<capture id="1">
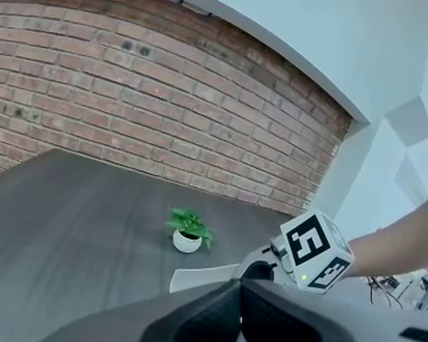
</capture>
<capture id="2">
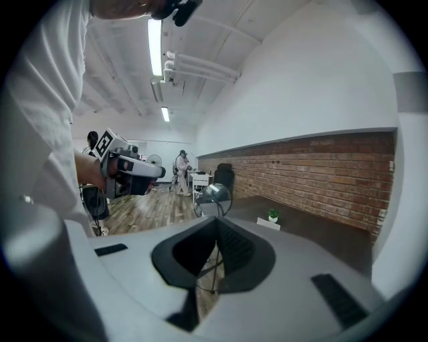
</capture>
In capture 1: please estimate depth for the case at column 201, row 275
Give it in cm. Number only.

27.6

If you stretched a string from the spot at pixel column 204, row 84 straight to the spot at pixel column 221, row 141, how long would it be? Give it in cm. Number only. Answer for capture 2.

168.3

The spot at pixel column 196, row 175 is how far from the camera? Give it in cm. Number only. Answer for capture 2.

244.3

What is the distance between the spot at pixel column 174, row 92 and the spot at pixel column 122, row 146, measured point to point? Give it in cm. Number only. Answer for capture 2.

275.1

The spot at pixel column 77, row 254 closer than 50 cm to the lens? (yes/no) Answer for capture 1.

yes

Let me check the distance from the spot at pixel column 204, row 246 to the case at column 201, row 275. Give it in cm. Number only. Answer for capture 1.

14.5

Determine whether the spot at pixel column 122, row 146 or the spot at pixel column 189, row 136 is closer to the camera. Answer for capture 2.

spot at pixel column 122, row 146

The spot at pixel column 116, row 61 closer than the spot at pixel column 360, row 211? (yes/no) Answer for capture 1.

yes

